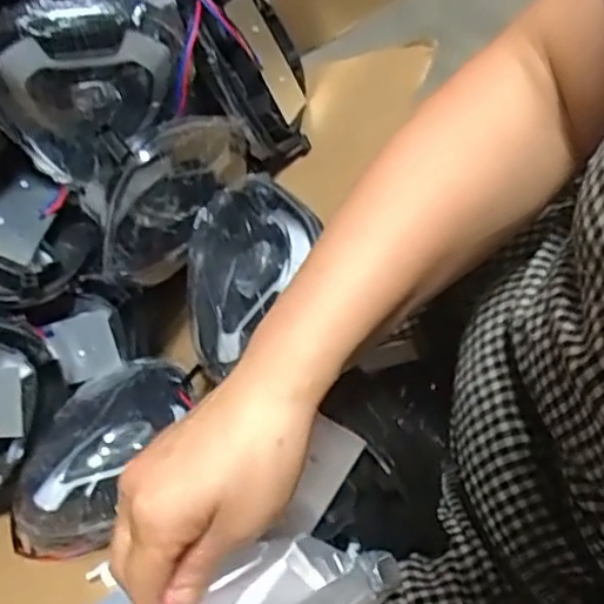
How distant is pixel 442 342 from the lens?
0.511 metres

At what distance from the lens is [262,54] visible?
0.596m

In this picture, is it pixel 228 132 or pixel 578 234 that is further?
pixel 228 132

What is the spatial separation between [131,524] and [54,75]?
0.334 meters

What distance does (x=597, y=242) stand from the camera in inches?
11.51

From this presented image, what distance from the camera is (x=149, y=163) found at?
0.497 metres

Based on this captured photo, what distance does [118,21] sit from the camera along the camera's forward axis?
0.496 meters

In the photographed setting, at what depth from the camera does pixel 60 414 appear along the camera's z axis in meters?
0.545

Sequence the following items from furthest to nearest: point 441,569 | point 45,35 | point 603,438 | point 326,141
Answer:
1. point 326,141
2. point 45,35
3. point 441,569
4. point 603,438

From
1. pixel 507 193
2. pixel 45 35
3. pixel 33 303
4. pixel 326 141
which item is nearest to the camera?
pixel 507 193

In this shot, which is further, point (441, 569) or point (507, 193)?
point (441, 569)

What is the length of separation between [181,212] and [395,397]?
0.693ft

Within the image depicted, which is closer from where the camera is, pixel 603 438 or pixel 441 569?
pixel 603 438

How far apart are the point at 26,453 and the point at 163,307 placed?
0.197m

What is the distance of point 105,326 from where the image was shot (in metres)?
0.590

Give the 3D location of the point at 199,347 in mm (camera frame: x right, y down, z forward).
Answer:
(-78, 35, 561)

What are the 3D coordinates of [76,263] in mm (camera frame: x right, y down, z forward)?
(-171, -28, 566)

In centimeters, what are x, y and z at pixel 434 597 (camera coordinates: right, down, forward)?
(7.8, 17.4, 41.5)

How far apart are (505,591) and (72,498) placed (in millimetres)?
283

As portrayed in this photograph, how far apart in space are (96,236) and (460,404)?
29.4cm

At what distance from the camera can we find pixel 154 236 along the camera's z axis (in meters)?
0.546

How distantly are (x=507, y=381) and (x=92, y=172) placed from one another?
346 millimetres

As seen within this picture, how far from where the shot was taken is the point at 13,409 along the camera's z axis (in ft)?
1.735
